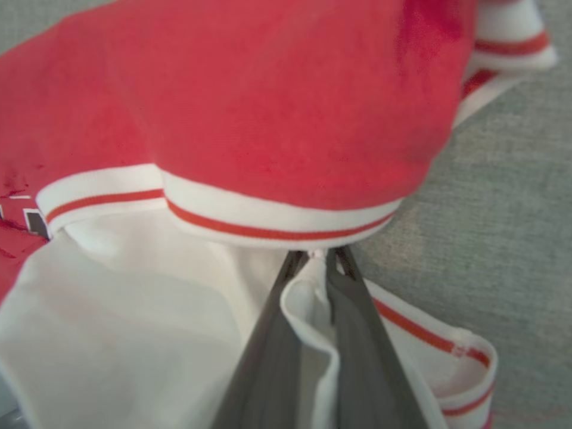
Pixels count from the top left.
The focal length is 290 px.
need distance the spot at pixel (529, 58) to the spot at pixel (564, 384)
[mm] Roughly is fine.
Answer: 93
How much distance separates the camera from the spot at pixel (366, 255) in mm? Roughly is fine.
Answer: 96
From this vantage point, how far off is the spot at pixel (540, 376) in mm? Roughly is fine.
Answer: 80
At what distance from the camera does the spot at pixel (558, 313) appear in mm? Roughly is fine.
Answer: 76
